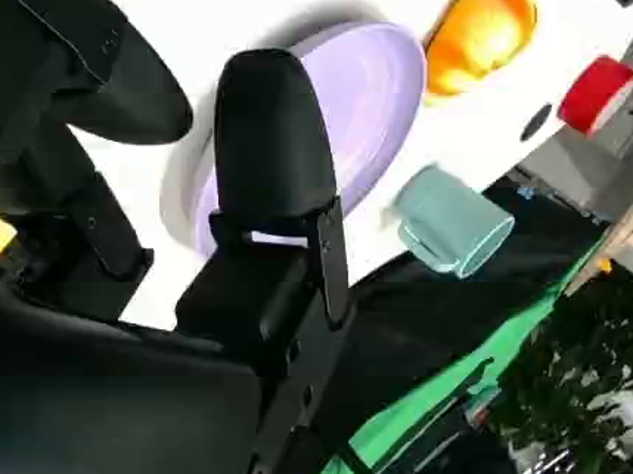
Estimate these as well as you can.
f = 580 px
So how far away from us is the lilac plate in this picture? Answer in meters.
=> Roughly 0.395 m.
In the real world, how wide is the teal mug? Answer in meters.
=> 0.116 m, roughly.
